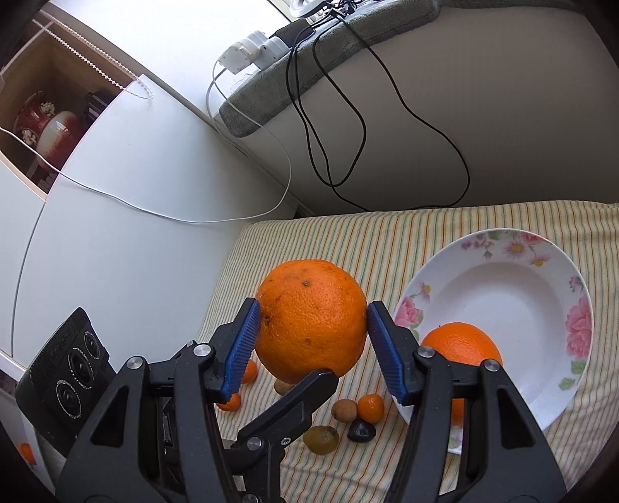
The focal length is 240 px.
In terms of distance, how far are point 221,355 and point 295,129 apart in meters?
0.39

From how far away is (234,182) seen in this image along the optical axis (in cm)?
48.7

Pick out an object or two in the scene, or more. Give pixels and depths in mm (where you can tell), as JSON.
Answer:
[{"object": "white flowered bowl", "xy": [514, 294]}, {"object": "white cabinet", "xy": [115, 217], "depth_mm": 306}, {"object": "brown longan", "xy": [344, 410], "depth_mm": 175}, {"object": "kumquat", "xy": [370, 407], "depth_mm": 165}]

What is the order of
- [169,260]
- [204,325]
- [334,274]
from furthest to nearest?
[204,325], [169,260], [334,274]

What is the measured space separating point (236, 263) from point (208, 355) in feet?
1.25

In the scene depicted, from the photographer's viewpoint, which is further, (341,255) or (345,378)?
(341,255)

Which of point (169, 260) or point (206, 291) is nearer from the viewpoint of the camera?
point (169, 260)

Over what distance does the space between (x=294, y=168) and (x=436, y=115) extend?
0.30 metres

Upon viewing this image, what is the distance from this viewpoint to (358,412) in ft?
0.56

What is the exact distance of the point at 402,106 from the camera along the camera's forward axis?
10.47 inches

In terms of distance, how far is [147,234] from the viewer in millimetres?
354

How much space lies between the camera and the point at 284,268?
0.417ft

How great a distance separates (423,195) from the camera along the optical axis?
0.42 m

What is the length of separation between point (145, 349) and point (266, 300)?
396mm

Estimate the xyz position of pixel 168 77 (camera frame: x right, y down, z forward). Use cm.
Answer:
(-29.5, -34.7, 33.4)

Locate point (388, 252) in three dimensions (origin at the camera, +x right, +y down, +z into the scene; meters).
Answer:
(0.084, 0.008, 0.252)

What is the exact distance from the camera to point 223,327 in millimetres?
91

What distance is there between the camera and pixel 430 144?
0.31 meters
